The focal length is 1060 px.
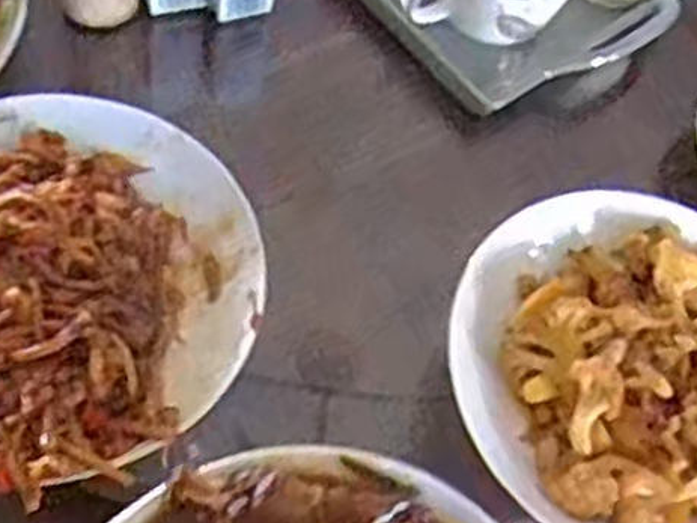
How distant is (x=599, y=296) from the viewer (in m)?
0.554

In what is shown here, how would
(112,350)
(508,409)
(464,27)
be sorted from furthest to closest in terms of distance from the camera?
(464,27), (508,409), (112,350)

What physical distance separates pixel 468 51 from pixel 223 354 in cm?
26.9

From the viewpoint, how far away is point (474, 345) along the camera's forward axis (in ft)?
1.728

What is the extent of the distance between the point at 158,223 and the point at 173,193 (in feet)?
0.096

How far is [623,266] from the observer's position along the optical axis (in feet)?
1.845

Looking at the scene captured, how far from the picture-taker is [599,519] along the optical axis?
49.9 cm

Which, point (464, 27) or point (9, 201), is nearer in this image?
point (9, 201)

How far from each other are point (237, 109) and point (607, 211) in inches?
10.12

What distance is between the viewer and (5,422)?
18.10 inches

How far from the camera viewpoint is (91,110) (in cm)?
54.9

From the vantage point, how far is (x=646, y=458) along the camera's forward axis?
50.4 cm

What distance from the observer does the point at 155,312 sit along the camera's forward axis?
53.4 cm

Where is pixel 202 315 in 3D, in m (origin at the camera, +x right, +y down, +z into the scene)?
(-0.072, 0.026, 0.527)

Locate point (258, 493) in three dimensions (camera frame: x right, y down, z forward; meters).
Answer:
(-0.033, 0.084, 0.392)

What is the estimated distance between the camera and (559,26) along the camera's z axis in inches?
26.28

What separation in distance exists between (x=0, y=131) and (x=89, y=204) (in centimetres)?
7.3

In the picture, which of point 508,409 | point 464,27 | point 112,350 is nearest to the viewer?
point 112,350

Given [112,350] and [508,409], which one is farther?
[508,409]

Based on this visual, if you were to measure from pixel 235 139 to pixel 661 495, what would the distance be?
352 millimetres

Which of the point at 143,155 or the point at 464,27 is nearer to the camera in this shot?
the point at 143,155

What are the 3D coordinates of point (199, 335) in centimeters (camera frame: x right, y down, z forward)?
(-7.2, 3.6, 52.3)

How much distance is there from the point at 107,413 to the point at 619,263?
10.76 inches
